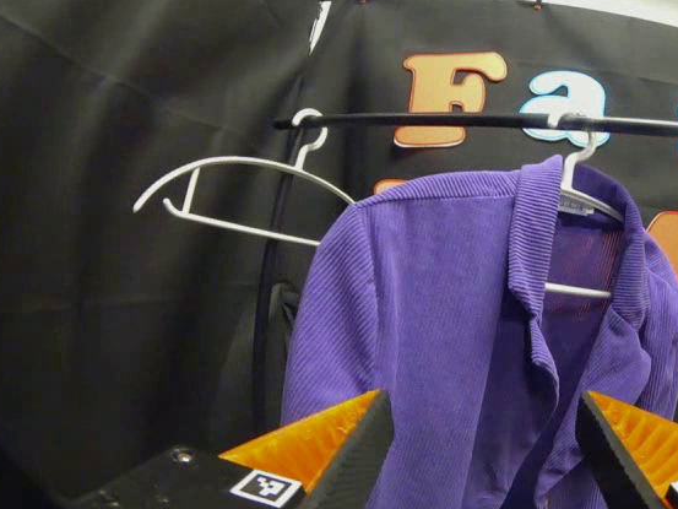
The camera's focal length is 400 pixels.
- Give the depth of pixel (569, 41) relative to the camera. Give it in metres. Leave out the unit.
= 0.766
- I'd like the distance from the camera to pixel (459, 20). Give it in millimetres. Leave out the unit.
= 895
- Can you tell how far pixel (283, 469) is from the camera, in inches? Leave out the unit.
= 4.0
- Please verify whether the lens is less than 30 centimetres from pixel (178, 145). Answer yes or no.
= No.
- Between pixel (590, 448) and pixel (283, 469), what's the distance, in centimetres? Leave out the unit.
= 10.6
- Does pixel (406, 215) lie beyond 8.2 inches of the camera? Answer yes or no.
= Yes.
